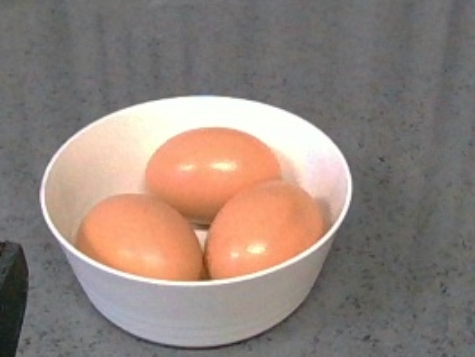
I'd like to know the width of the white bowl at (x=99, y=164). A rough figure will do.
Around 0.11 m.
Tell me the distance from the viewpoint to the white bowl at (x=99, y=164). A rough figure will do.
Around 0.30 m.
